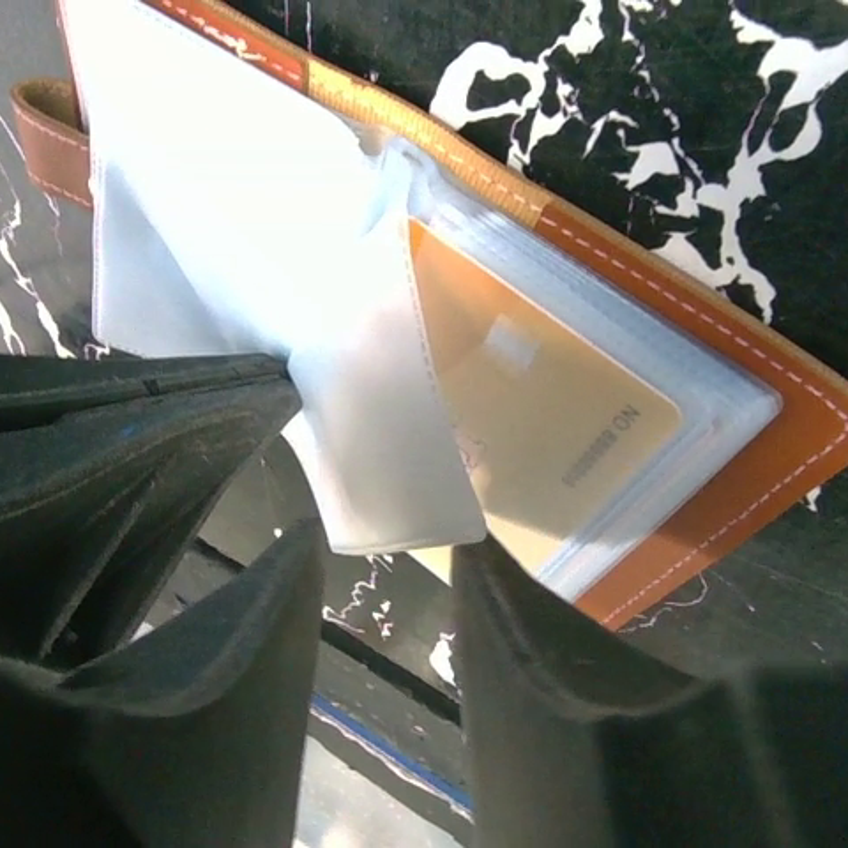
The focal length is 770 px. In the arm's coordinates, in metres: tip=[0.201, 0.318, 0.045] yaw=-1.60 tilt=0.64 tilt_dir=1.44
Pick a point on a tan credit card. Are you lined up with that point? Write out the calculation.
Tan credit card: pixel (545, 424)
Where the gripper would land if lowered straight down: (392, 520)
Offset right in the image ≈ 0.021 m
Offset up in the image ≈ 0.027 m
Image right, in the arm's axes = (cos(yaw), sin(yaw)) = (cos(-1.60), sin(-1.60)) = (-0.029, -1.000)
Image up, in the arm's axes = (-sin(yaw), cos(yaw)) = (1.000, -0.029)
Move = offset right × image right + offset up × image up = 0.021 × (-0.029, -1.000) + 0.027 × (1.000, -0.029) = (0.026, -0.022) m
Target = tip + move = (0.201, 0.318) + (0.026, -0.022) = (0.227, 0.296) m
Distance to move = √(0.026² + (-0.022)²) = 0.034 m
Lined up (within 0.02 m)? 0.034 ≥ 0.02, so no
